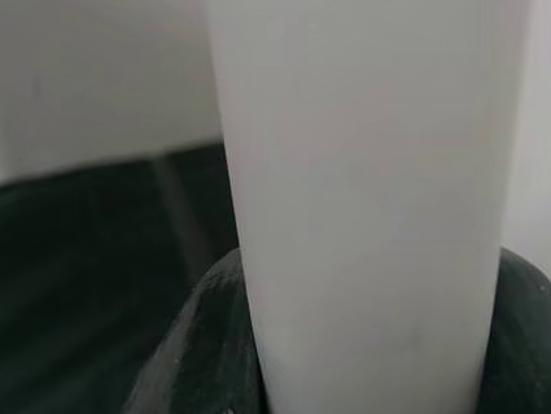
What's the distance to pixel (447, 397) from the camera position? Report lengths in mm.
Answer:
61 millimetres
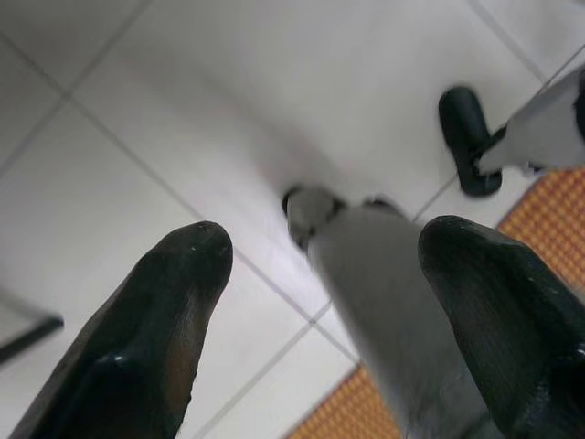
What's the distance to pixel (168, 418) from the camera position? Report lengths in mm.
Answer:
65 millimetres
